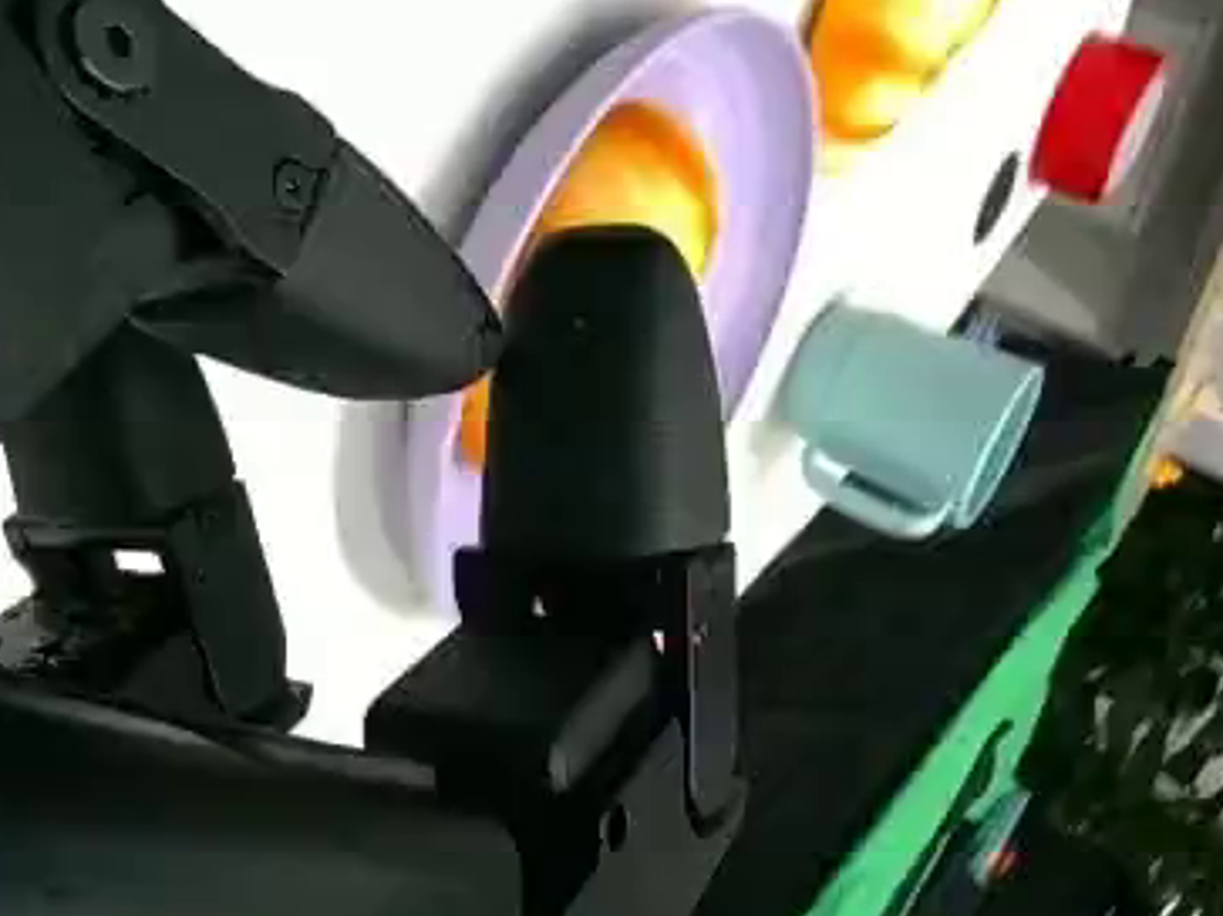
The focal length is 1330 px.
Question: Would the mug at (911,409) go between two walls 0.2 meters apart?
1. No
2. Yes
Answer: 2. Yes

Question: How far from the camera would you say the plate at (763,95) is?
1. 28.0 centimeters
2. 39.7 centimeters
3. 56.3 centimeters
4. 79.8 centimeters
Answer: 2. 39.7 centimeters

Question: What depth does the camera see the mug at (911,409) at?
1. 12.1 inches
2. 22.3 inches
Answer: 2. 22.3 inches

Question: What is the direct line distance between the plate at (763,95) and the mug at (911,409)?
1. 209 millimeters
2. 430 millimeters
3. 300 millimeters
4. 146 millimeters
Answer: 1. 209 millimeters

